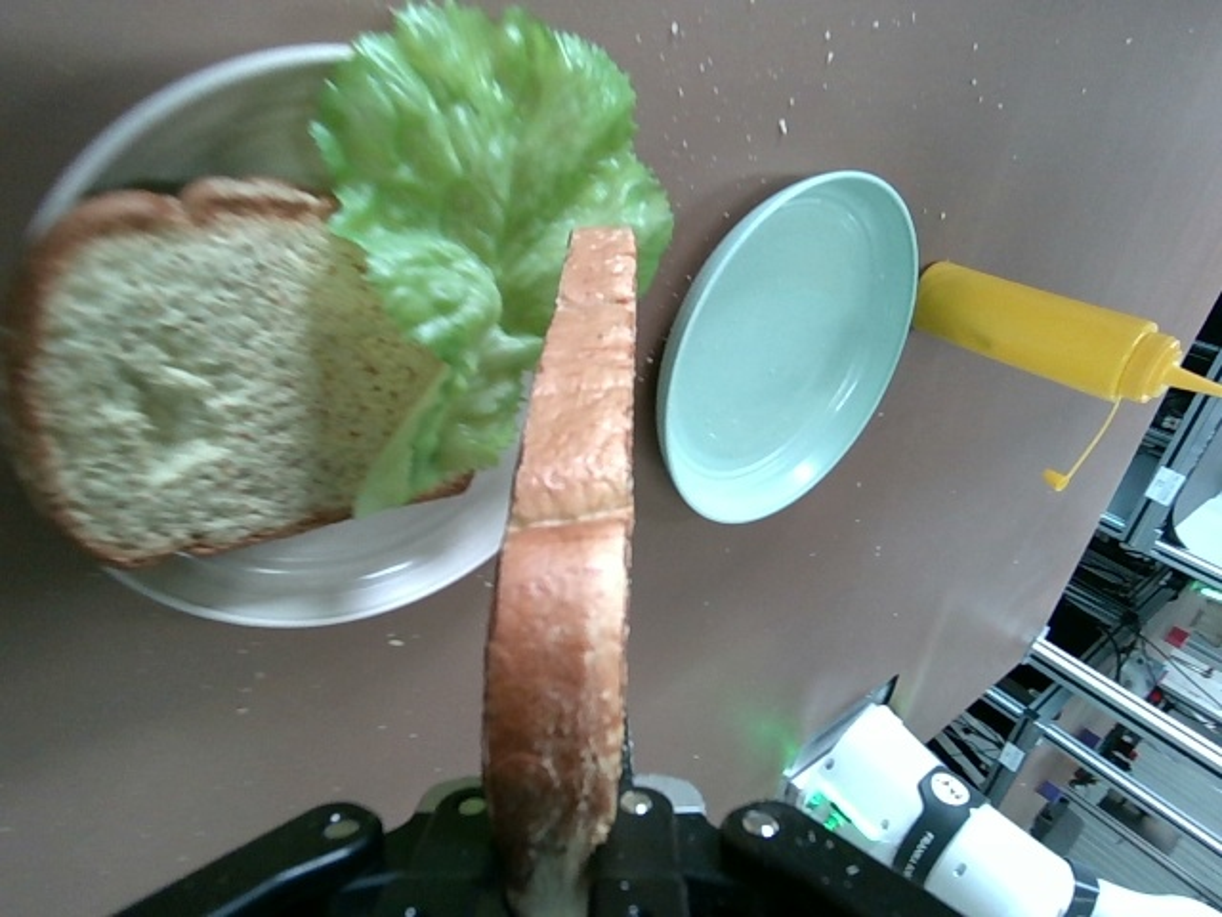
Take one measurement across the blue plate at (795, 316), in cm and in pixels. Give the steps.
Real span ≈ 19.9 cm
Opposite edges: (701, 512), (870, 174)
Span in pixels = √((870 - 701)² + (512 - 174)²) = 378 px
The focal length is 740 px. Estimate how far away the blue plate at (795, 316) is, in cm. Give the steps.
Distance from the camera = focal length × real span / span in pixels = 740 × 19.9 / 378 = 39.0 cm
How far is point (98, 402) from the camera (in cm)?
18.3
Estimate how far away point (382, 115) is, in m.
0.21
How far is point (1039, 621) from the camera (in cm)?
130.0
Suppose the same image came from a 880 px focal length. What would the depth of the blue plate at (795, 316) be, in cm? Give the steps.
Distance from the camera = focal length × real span / span in pixels = 880 × 19.9 / 378 = 46.3 cm
